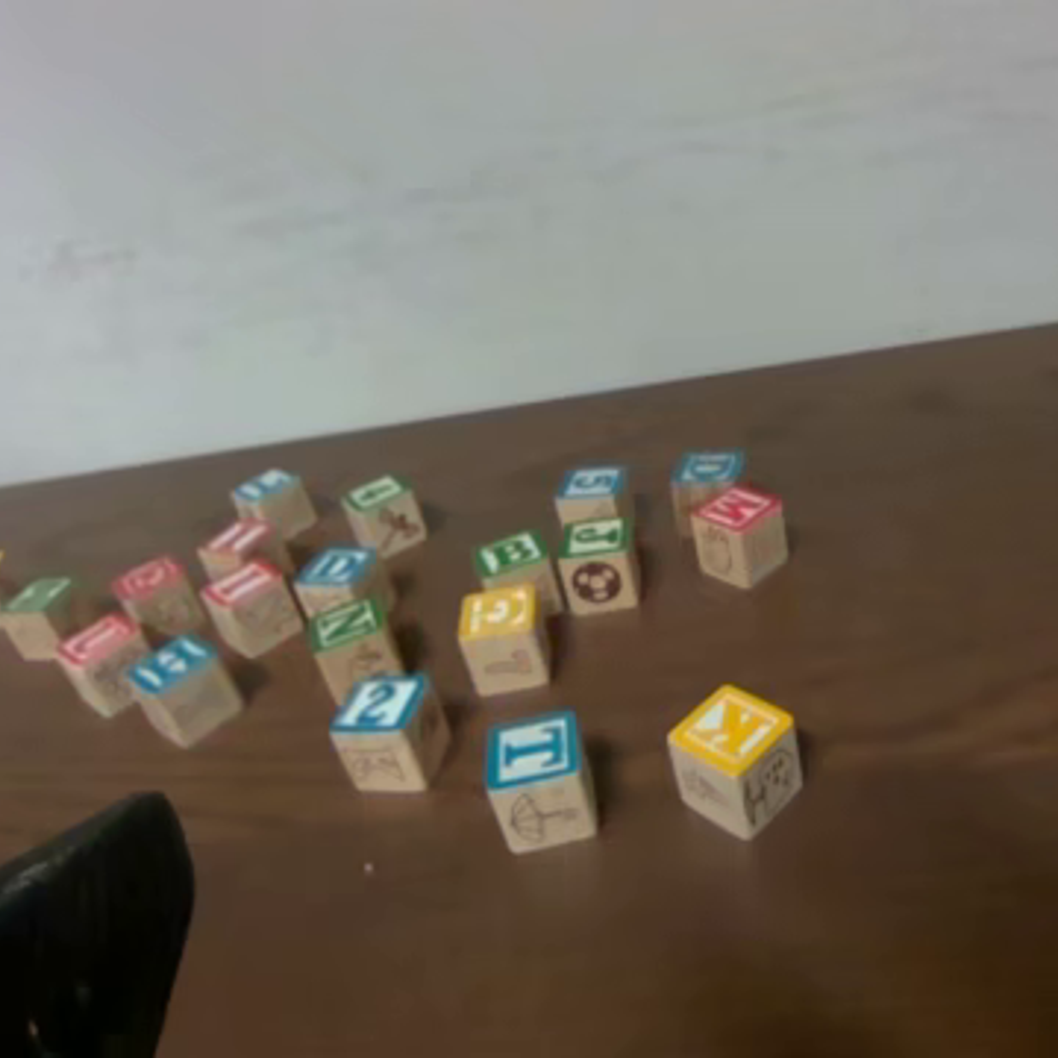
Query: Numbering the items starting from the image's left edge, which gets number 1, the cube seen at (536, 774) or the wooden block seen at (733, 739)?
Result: the cube
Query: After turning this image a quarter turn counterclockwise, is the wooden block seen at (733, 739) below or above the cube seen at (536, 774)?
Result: above
